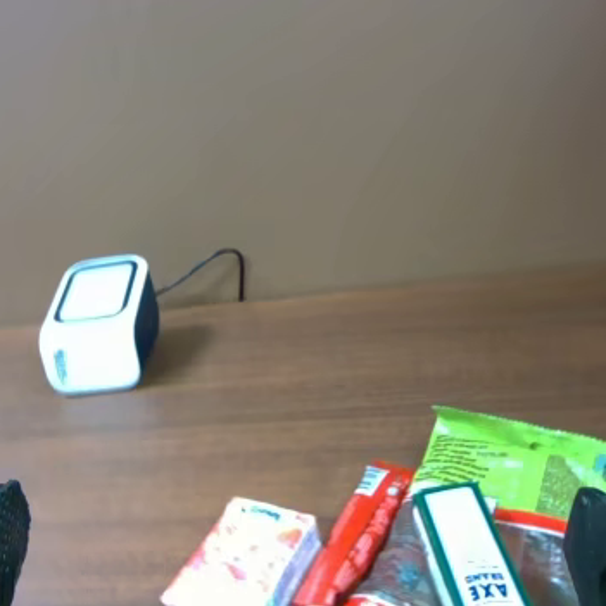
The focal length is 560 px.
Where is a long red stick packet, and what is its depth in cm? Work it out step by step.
Position in the image: (342, 565)
Endpoints: (331, 533), (373, 557)
Apparent size = sqrt((373 - 331)^2 + (557 - 533)^2) = 48 px
Actual size: about 2.5 cm
Depth = focal length * actual size / apparent size = 560 * 2.5 / 48 = 29.2 cm
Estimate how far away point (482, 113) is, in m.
0.542
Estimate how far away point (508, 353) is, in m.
0.467
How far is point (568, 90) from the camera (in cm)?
52.6
